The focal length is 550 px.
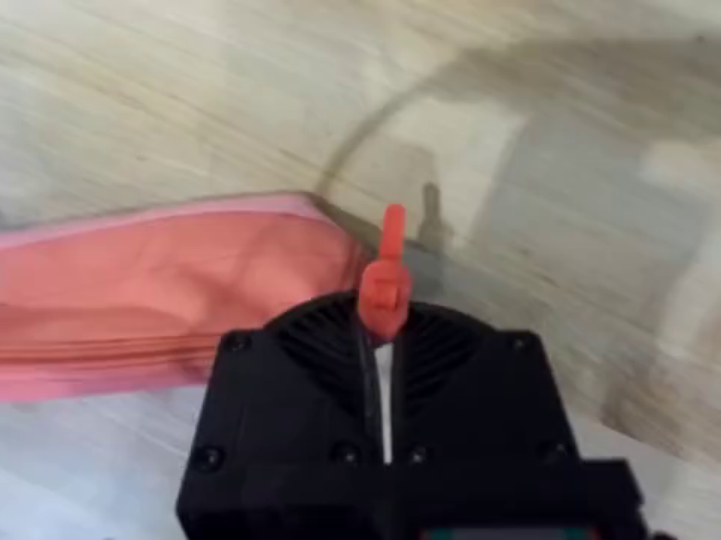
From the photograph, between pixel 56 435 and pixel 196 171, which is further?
pixel 56 435

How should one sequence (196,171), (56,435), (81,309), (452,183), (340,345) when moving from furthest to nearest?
(56,435), (196,171), (452,183), (81,309), (340,345)

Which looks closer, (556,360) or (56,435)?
(556,360)

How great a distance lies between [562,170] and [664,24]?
7.2cm

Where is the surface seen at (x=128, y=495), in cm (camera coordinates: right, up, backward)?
(-13.7, -13.4, -33.0)

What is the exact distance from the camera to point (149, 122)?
276 millimetres

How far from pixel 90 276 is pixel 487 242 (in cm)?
17.9

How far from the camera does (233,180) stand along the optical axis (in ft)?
0.903

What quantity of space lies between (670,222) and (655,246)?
1.2 centimetres

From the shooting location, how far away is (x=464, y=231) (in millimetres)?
261

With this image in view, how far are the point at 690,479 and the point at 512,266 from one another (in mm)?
140

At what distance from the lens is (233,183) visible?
0.275 metres

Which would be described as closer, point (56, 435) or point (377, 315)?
point (377, 315)

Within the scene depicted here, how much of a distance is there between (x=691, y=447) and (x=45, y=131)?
0.361 meters

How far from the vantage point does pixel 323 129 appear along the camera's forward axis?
10.30 inches

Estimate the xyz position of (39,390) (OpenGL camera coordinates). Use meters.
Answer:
(-0.121, -0.046, -0.213)

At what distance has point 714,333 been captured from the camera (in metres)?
0.252

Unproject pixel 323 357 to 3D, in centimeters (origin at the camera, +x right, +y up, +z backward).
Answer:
(-1.1, -2.6, -16.7)

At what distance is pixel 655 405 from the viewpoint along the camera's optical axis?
264 mm

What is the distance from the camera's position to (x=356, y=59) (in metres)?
0.252

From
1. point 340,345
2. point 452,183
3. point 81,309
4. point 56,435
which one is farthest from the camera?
point 56,435

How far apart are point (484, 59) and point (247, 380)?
0.176 meters

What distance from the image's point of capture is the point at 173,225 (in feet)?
0.790
